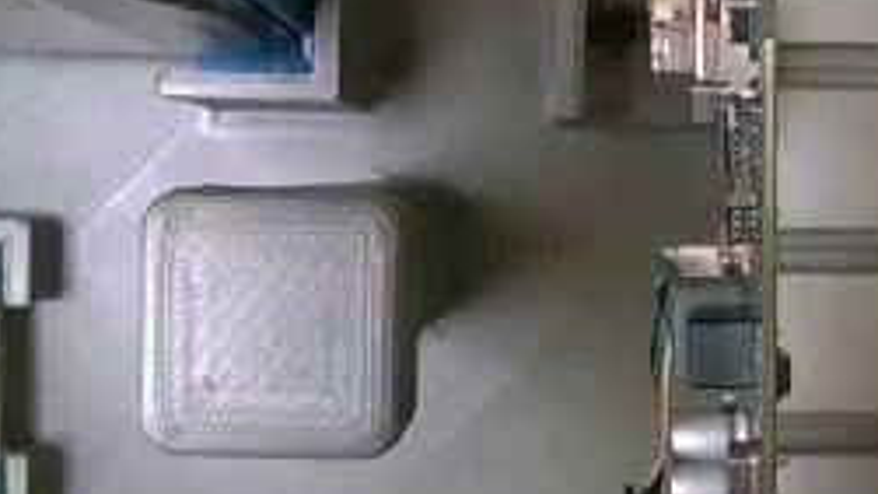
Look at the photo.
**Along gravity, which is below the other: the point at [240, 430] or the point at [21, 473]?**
The point at [21, 473]

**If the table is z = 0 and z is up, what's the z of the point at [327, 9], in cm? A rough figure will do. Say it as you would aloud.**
Five centimetres

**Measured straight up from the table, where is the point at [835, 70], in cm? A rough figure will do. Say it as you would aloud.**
Zero centimetres

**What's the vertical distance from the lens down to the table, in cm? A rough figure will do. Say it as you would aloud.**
Twenty-nine centimetres

